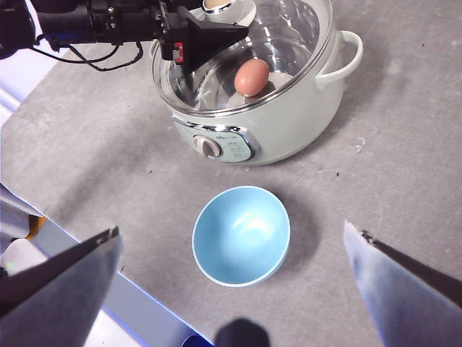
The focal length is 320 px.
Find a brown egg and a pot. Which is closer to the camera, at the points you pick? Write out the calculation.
Brown egg: pixel (250, 79), depth ≈ 44.7 cm
Pot: pixel (260, 129), depth ≈ 37.9 cm
Depths: 37.9 < 44.7
Closer: pot
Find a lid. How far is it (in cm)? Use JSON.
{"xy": [289, 30], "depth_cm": 47.6}
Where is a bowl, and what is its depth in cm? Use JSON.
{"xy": [241, 234], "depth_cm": 42.3}
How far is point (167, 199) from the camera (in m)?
0.51
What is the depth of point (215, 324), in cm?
39.1
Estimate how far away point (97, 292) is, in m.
0.11
